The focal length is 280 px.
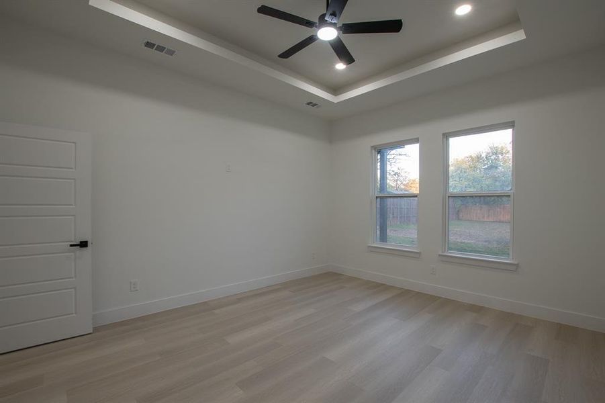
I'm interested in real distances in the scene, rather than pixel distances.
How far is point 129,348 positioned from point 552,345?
3978 millimetres

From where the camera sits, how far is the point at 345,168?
5551 millimetres

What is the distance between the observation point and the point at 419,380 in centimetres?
216

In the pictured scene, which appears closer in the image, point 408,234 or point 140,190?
point 140,190

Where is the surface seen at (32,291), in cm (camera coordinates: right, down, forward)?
(-251, 84, 263)

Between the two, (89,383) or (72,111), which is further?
(72,111)

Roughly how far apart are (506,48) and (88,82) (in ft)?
15.1

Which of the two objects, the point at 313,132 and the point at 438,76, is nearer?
the point at 438,76

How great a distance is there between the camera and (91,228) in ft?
9.91

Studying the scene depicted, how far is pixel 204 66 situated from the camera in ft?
11.6

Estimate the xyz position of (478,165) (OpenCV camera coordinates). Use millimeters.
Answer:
(2463, -503, 3955)

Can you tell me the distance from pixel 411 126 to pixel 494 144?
1.19 meters

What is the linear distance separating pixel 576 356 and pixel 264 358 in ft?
9.04

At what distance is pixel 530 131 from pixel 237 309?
4254mm

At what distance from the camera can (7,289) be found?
99.5 inches

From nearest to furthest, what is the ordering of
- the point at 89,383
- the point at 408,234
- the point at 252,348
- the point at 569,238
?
the point at 89,383
the point at 252,348
the point at 569,238
the point at 408,234

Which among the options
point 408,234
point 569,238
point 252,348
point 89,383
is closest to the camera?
point 89,383

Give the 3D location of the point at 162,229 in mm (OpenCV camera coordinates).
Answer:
(-1772, 352, 3566)

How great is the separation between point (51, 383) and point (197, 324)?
1.26 metres

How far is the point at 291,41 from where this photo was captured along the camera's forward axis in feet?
11.5

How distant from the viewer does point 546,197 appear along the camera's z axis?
3336 millimetres

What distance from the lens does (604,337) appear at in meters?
2.86

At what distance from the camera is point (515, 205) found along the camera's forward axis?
3.56 meters
